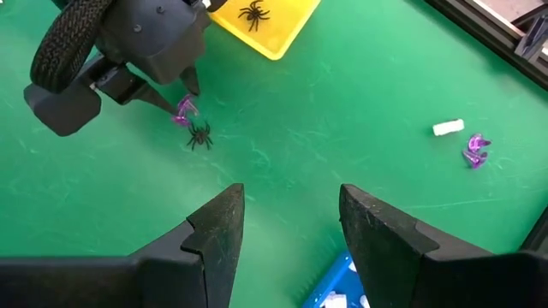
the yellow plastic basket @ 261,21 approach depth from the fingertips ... 24.9 cm.
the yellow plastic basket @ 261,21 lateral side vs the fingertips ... Left.
